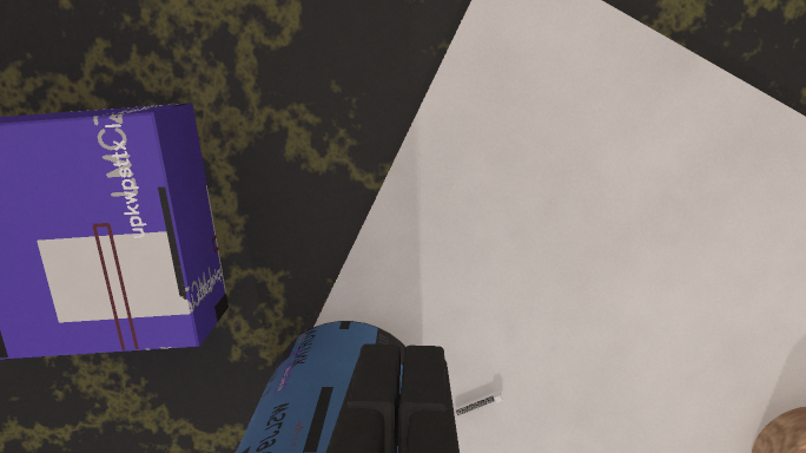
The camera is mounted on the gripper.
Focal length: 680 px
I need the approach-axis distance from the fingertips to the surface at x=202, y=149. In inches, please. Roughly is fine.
6 in.
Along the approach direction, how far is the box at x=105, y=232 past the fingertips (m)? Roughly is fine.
0.12 m.
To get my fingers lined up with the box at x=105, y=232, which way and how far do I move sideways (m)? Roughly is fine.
Left 0.11 m.
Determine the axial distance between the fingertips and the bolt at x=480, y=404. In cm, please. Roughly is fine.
15 cm.
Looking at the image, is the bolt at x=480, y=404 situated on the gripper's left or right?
Right.
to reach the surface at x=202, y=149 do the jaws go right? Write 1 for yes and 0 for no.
0
